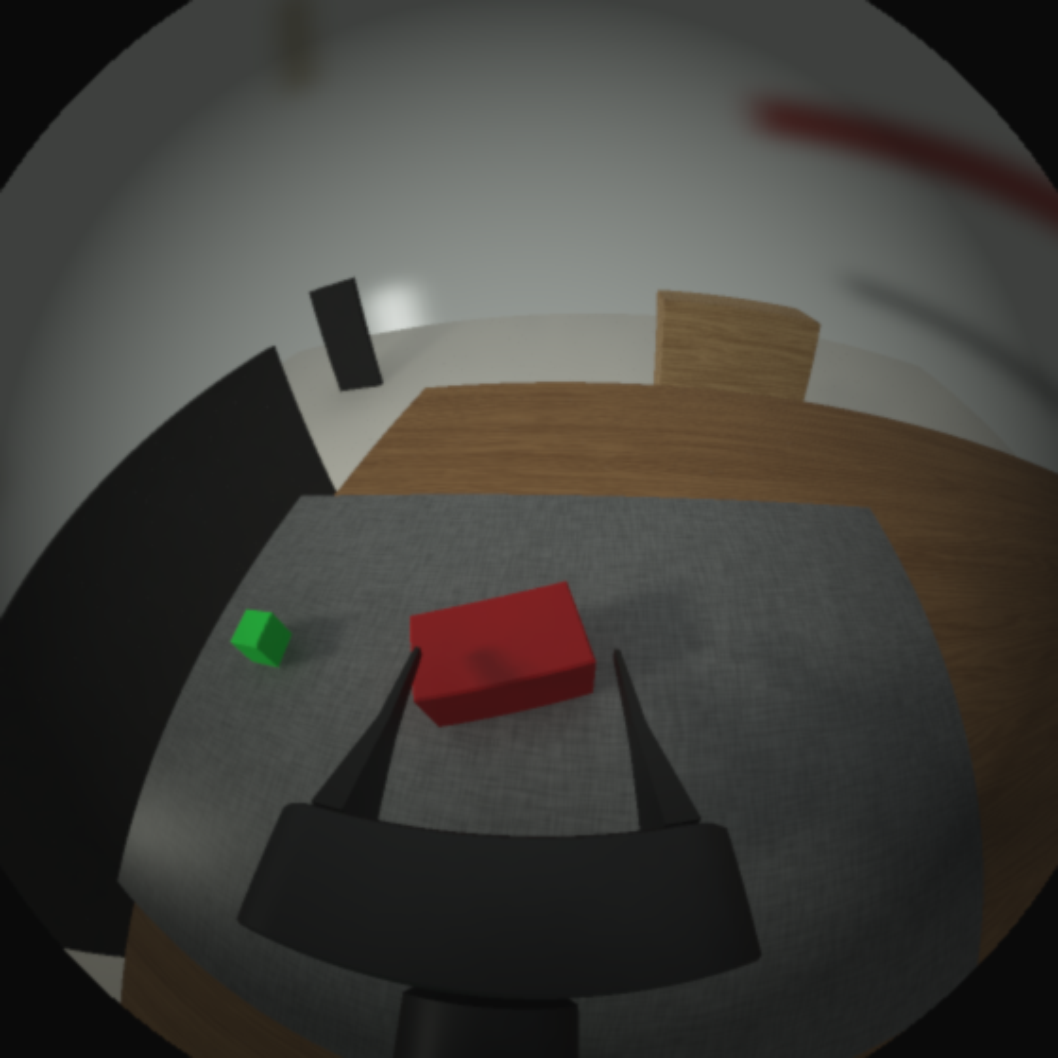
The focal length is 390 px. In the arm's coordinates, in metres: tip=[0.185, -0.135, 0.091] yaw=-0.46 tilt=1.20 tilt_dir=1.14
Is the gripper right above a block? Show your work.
Block: pixel (501, 656)
Where the gripper would land if lowered vertically: (518, 664)
Offset right in the picture ~ -0.009 m
Offset up in the picture ~ 0.005 m
Picture right, in the arm's axes = (cos(yaw), sin(yaw)) = (cos(-0.46), sin(-0.46)) = (0.896, -0.444)
Picture up, in the arm's axes = (-sin(yaw), cos(yaw)) = (0.444, 0.896)
Move = offset right * picture right + offset up * picture up = -0.009 * (0.896, -0.444) + 0.005 * (0.444, 0.896) = (-0.006, 0.008) m
Goal = tip + move = (0.185, -0.135) + (-0.006, 0.008) = (0.179, -0.127) m
Length of the move = sqrt((-0.006)**2 + 0.008**2) = 0.010 m
Lined up (within 0.02 m)? 0.010 < 0.02, so yes
